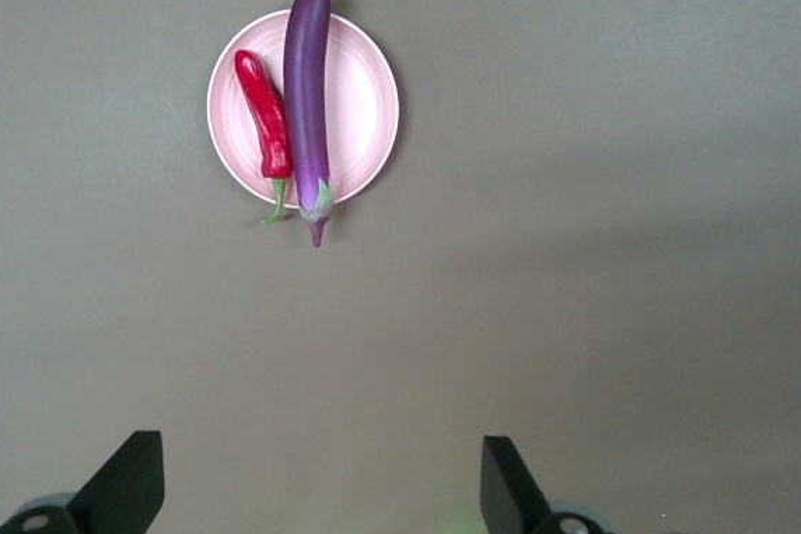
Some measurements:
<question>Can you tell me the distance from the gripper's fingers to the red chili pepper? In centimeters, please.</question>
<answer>44.2 cm</answer>
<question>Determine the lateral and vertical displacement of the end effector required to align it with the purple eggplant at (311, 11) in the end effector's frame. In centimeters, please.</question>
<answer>Left 3.2 cm / up 25.9 cm</answer>
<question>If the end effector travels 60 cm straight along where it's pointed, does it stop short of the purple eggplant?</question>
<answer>No</answer>
